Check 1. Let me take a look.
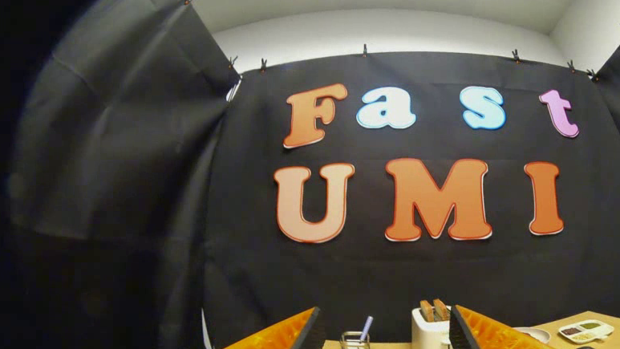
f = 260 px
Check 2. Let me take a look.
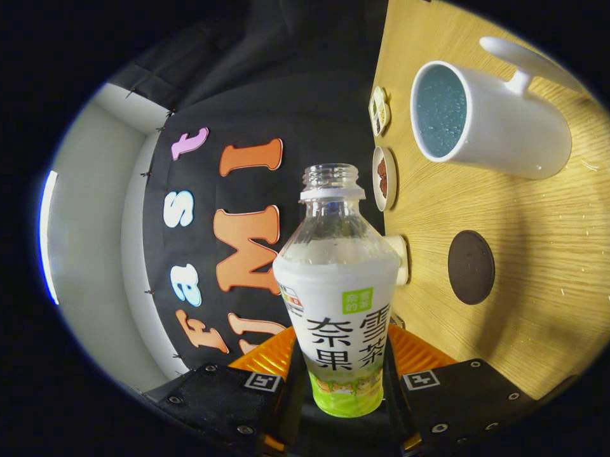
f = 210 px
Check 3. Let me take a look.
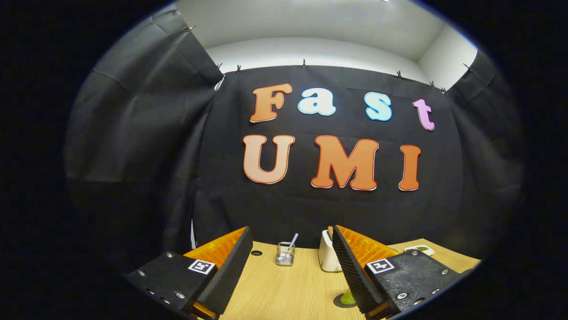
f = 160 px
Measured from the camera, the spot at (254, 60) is 149.0 cm away.
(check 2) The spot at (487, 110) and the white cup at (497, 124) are 1.0 cm apart.
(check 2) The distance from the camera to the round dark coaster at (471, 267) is 18.2 cm.
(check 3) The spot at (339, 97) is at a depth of 90.6 cm.
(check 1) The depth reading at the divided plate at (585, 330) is 26.9 cm.
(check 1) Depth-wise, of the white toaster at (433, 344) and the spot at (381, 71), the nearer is the white toaster at (433, 344).
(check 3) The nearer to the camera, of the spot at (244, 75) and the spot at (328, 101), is the spot at (328, 101).
